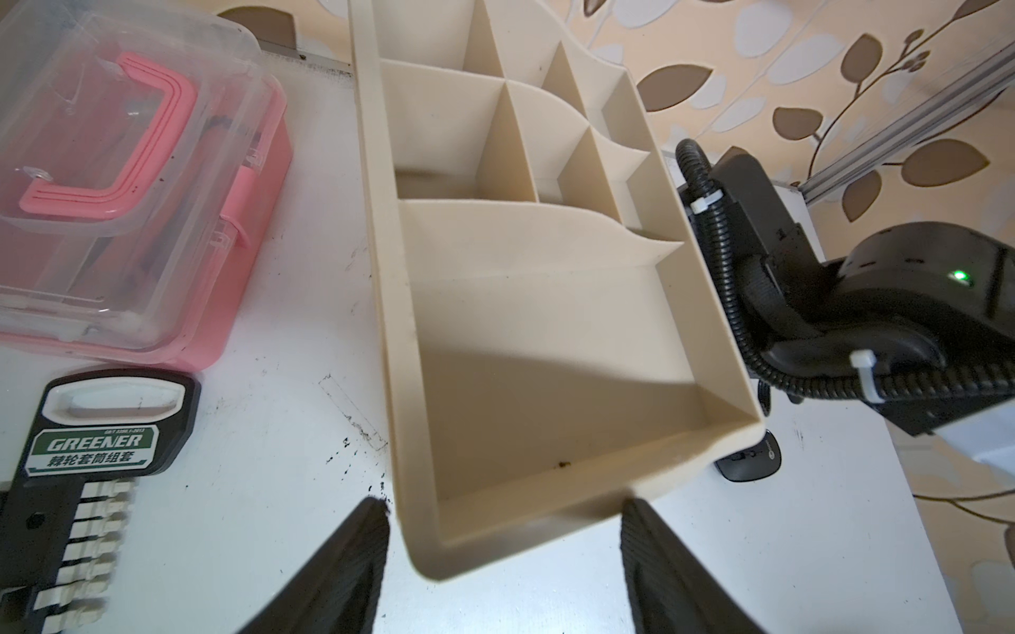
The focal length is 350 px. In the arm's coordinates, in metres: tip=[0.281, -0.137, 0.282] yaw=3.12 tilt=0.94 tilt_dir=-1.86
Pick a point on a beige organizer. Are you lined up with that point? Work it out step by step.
Beige organizer: pixel (576, 262)
Spot straight below the gripper: (407, 495)
Offset right in the picture ~ 0.045 m
Offset up in the picture ~ 0.098 m
Picture right, in the arm's axes = (cos(yaw), sin(yaw)) = (cos(3.12), sin(3.12)) = (-1.000, 0.022)
Picture up, in the arm's axes = (-sin(yaw), cos(yaw)) = (-0.022, -1.000)
Move = offset right * picture right + offset up * picture up = 0.045 * (-1.000, 0.022) + 0.098 * (-0.022, -1.000) = (-0.047, -0.097) m
Goal = tip + move = (0.281, -0.137) + (-0.047, -0.097) = (0.234, -0.234) m
Distance to move = sqrt((-0.047)**2 + (-0.097)**2) = 0.108 m
Lined up (within 0.02 m)? 0.108 >= 0.02, so no
